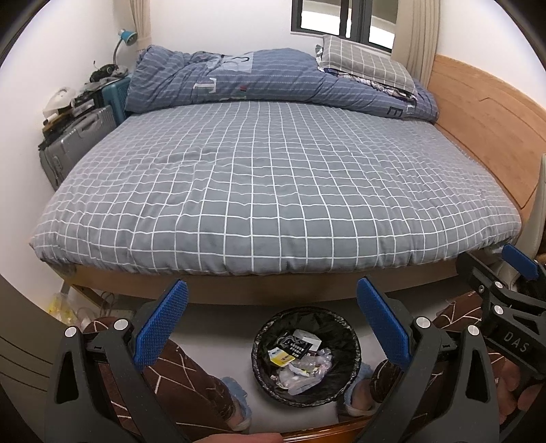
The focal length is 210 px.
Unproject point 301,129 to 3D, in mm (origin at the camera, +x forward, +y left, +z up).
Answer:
(722, -115, 352)

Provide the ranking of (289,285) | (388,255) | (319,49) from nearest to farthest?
(388,255) < (289,285) < (319,49)

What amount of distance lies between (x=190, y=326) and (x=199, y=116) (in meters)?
0.90

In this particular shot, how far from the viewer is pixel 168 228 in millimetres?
368

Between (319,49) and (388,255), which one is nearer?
(388,255)

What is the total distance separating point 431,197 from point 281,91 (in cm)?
87.5

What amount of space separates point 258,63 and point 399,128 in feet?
2.74

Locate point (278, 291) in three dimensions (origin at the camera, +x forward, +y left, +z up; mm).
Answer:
(483, -18, -160)

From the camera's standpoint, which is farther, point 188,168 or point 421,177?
point 421,177

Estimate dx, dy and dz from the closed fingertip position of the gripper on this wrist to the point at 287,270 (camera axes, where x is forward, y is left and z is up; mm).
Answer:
(247, -31, -51)

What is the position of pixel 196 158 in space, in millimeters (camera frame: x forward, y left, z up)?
(536, 207, 181)

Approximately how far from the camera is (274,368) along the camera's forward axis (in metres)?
0.51

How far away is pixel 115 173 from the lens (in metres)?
0.48

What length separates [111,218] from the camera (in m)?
0.36

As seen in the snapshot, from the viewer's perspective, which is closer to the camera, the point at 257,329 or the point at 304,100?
the point at 257,329

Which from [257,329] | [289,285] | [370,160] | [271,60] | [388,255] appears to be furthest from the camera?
[271,60]

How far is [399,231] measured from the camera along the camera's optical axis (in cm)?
39.0

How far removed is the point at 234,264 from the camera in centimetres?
36.0

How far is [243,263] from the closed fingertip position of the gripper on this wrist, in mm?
236

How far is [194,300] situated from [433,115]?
5.655 feet

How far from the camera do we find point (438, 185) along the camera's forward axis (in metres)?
0.51

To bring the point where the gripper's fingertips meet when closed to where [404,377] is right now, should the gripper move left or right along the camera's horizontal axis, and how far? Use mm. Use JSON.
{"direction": "right", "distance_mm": 42}

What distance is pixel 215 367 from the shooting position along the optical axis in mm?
609

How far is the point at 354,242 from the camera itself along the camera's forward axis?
373 mm

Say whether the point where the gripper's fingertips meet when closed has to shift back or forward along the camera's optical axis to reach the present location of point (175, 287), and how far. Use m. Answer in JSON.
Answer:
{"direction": "back", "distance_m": 0.032}

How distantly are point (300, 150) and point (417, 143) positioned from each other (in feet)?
2.14

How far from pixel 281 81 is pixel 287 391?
127.5 centimetres
